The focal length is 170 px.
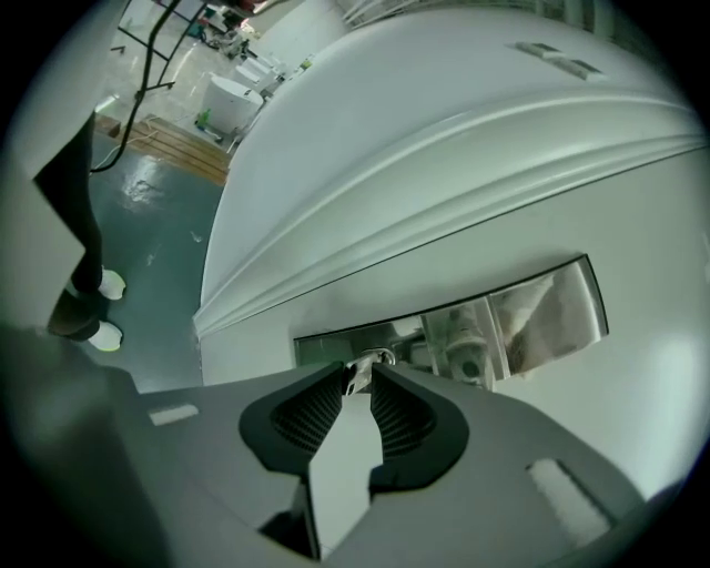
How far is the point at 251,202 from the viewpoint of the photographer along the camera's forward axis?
0.414 metres

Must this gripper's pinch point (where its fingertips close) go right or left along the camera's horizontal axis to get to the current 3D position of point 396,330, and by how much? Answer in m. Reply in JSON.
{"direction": "right", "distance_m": 0.041}

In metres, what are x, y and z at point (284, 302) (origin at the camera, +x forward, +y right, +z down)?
(0.251, -0.114, 0.033)

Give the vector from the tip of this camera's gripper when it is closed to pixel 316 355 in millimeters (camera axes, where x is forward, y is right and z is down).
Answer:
(83, -41, 37)

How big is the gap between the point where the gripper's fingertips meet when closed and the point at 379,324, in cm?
5.4

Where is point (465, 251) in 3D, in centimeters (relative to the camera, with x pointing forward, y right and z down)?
(12.5, 9.1, -2.5)

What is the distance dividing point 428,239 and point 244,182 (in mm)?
718

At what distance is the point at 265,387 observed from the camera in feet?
0.208

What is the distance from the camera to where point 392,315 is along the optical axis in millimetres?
152

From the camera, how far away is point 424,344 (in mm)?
122

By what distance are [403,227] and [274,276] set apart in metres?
0.220

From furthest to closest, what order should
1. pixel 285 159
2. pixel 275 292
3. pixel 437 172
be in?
pixel 285 159 > pixel 275 292 > pixel 437 172

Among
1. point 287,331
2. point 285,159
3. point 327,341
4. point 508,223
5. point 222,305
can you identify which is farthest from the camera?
point 222,305

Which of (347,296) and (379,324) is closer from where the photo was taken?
(379,324)

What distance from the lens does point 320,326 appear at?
199 millimetres

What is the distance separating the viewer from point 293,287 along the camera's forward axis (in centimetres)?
24.0

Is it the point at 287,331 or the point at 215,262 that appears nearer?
the point at 287,331

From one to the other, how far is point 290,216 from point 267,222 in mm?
92

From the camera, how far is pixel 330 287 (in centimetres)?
20.1

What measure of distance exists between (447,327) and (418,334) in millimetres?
23

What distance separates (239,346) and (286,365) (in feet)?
0.672

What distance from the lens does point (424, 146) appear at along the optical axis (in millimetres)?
136

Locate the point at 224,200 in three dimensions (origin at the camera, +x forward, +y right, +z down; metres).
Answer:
(0.692, -0.690, -0.424)

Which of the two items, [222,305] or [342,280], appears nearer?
[342,280]

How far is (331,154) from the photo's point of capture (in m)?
0.254

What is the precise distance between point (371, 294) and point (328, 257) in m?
0.072

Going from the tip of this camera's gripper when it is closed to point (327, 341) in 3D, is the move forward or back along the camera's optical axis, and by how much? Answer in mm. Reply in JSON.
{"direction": "forward", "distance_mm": 77}
